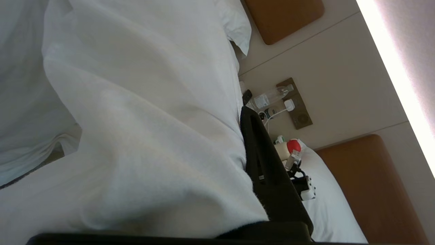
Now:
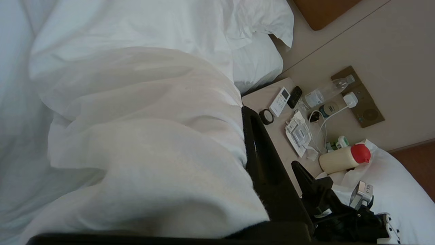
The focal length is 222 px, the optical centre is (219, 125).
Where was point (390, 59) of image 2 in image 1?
[319, 76]
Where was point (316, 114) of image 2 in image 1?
[262, 115]
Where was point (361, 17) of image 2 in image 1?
[302, 40]
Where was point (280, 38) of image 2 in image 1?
[239, 46]
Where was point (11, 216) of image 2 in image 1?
out of view
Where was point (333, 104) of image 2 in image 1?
[276, 108]
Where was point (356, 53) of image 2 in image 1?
[296, 68]
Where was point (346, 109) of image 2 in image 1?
[285, 111]
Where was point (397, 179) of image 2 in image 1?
[317, 168]
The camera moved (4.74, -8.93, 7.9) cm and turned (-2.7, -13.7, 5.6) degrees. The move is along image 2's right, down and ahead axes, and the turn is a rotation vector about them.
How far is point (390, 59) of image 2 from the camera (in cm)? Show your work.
In image 1: (319, 76)
Lens distortion: small
With the camera's turn undone = (319, 76) rotated by (2.7, 13.7, -5.6) degrees = (387, 42)
Parallax in y = 42 - 59 = -17 px
Pixels from centre = 42 - 125 = -83 px
Depth = (focal length * move down - pixels from centre * move ahead) / parallax = (222 * (-8.93) - (-83) * 7.9) / (-17) = (-1982.46 - (-655.7)) / (-17) = -1326.76 / (-17) = 78.0 cm
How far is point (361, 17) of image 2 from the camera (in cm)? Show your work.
In image 1: (302, 40)
Lens distortion: small
With the camera's turn undone = (302, 40) rotated by (2.7, 13.7, -5.6) degrees = (361, 4)
Parallax in y = 4 - 17 = -13 px
Pixels from centre = 4 - 125 = -121 px
Depth = (focal length * move down - pixels from centre * move ahead) / parallax = (222 * (-8.93) - (-121) * 7.9) / (-13) = (-1982.46 - (-955.9)) / (-13) = -1026.56 / (-13) = 79.0 cm
